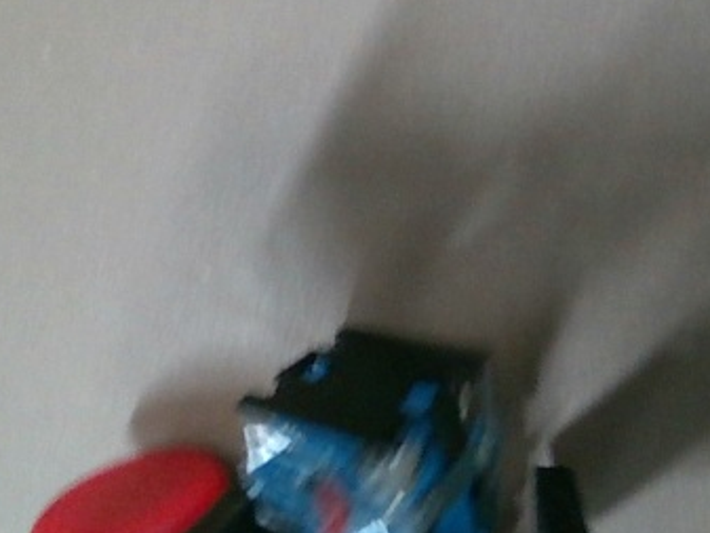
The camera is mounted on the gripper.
Operator: Estimate the distance between the camera and the surface at x=251, y=510. Answer in cm. Digits only.
Robot: 14.7
Operator: the depth at the surface at x=536, y=376 in cm? Digits only.
Robot: 15.1
Operator: Can you tell how far the surface at x=395, y=167 is from the camera in cm? Digits only.
Robot: 14.5
Operator: Is the surface at x=531, y=416 nearer to the point the photo was taken from than the surface at x=184, y=451? Reply YES or NO.
Robot: YES
Operator: Tell me the distance between the camera and the surface at x=586, y=85. Answer in cm. Digits only.
Robot: 12.7
Operator: Can you measure the surface at x=531, y=416 to the surface at x=536, y=376 in cm? Digits only.
Robot: 0.9
Operator: From the surface at x=395, y=167, how far is the surface at x=458, y=1 in cm? Digits only.
Robot: 3.1
Operator: What distance separates the surface at x=586, y=85 from the surface at x=251, y=510 in cm? Digits only.
Robot: 9.2
